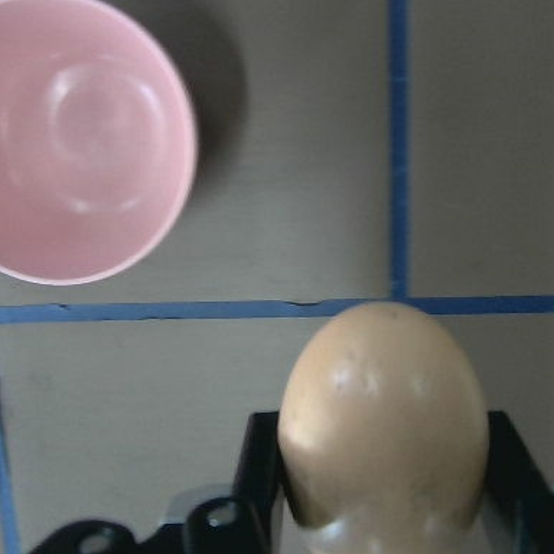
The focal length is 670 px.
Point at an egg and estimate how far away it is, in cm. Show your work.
Pixel: (384, 417)
Opposite edges: (279, 429), (486, 429)
Apparent size = 486 − 279 = 207 px
Real size ≈ 4.3 cm
Distance from the camera = focal length × real size ÷ apparent size = 670 × 4.3 ÷ 207 = 13.9 cm
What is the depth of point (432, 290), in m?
0.35
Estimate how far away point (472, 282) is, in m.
0.35
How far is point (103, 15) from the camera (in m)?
0.30
